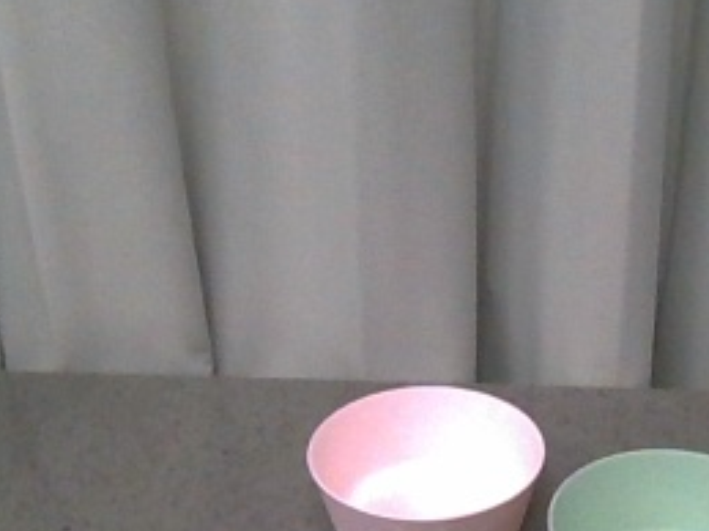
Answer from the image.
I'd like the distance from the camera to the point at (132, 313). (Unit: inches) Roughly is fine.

28

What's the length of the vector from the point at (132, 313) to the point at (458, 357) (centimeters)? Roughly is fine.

21

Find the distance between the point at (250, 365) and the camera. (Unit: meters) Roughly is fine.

0.73

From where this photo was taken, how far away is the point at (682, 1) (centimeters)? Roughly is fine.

61

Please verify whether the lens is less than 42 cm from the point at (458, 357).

No

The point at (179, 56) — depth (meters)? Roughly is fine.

0.64

